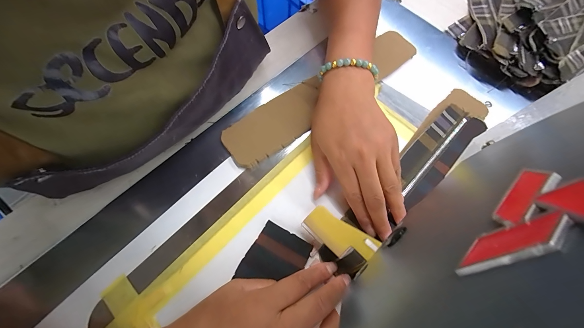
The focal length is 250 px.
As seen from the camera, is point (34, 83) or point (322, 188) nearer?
point (34, 83)

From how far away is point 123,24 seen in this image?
7.08 inches

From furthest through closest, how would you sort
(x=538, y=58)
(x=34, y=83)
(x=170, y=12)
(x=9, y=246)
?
(x=538, y=58)
(x=9, y=246)
(x=170, y=12)
(x=34, y=83)

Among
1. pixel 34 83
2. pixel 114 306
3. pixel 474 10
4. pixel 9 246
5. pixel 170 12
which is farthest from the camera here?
pixel 474 10

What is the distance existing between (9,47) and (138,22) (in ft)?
0.243

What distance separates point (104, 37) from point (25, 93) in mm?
61

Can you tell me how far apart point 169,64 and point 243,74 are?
8.0cm

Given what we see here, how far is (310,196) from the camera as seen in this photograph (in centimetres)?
26.9

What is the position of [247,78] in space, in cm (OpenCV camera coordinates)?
(-5.1, -9.9, 28.2)

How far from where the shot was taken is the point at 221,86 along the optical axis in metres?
0.256

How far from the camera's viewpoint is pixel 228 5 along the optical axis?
220mm

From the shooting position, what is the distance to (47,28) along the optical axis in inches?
5.84

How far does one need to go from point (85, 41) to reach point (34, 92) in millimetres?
46

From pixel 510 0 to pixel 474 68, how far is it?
14.5 centimetres

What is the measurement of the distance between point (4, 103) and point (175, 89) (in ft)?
0.345

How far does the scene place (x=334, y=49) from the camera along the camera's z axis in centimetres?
27.7

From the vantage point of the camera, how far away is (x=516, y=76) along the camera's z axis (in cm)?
32.6

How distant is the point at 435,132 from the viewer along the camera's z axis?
0.973ft

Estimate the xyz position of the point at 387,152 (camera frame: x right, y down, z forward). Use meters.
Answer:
(0.092, -0.011, 0.236)

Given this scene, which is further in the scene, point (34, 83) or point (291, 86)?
point (291, 86)

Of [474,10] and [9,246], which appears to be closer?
[9,246]

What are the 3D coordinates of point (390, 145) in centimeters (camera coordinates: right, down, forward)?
(9.6, -1.8, 23.9)

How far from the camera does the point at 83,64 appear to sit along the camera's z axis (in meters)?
0.179
